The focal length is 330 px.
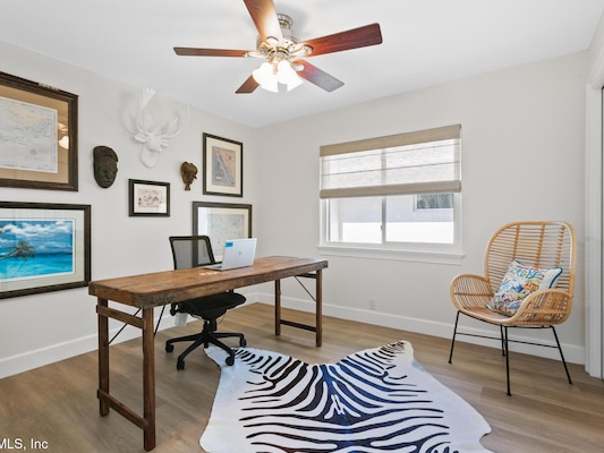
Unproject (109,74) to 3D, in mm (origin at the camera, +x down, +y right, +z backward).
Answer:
(-1357, -1720, -2861)

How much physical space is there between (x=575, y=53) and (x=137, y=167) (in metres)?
3.84

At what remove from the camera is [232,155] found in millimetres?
4219

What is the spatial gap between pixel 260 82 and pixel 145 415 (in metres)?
2.04

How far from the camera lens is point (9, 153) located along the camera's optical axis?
2.34 meters

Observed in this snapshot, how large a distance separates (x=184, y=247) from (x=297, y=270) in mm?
997

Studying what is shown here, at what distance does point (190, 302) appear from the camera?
2577mm

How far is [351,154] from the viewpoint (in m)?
3.77

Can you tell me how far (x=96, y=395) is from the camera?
2.09 m

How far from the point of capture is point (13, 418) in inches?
72.5

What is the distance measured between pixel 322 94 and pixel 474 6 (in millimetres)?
1592

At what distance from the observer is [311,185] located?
4.08 metres

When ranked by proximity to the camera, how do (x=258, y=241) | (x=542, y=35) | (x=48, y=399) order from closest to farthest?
(x=48, y=399)
(x=542, y=35)
(x=258, y=241)

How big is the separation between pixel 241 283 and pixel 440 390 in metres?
1.49

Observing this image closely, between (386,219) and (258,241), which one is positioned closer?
(386,219)

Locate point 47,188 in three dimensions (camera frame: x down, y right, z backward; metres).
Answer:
(-0.30, -2.02, -2.52)

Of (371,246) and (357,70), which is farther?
(371,246)

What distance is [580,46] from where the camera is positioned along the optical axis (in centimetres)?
258

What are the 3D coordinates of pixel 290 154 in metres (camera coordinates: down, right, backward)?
(-0.92, -0.16, -4.24)

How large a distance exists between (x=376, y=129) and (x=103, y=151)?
2.68m

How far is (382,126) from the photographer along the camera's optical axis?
140 inches

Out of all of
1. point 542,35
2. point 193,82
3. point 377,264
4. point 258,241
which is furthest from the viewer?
point 258,241

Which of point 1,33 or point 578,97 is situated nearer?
point 1,33
